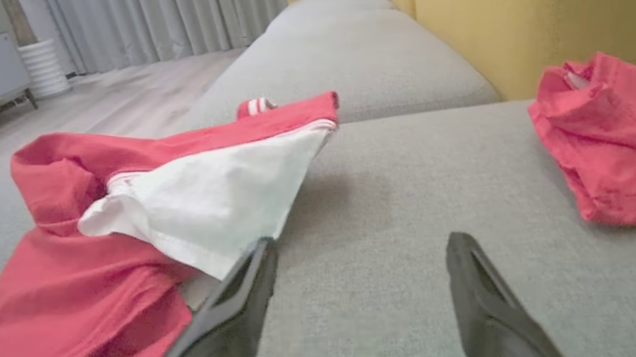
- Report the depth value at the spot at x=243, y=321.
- 83 mm
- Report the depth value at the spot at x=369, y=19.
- 1298 mm
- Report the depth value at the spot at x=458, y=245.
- 97 mm
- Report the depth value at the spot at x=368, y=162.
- 364 mm
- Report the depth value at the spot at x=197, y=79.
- 2879 mm
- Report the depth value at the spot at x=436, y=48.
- 875 mm
